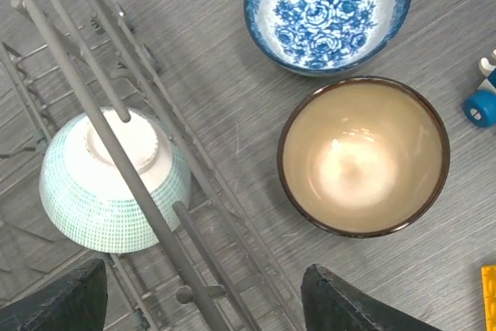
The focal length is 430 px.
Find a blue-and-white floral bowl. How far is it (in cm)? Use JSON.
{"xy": [325, 19], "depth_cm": 35.9}
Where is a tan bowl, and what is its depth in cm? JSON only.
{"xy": [363, 155], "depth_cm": 33.7}
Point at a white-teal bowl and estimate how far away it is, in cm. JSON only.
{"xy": [88, 203], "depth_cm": 27.4}
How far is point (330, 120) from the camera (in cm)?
32.1
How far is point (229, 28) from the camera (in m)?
0.388
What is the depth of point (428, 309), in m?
0.326
